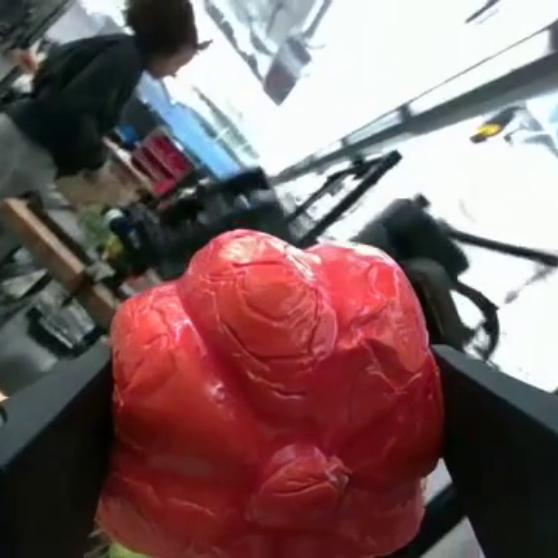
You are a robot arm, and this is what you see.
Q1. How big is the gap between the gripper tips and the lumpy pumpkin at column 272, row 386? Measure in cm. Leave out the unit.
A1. 2.7

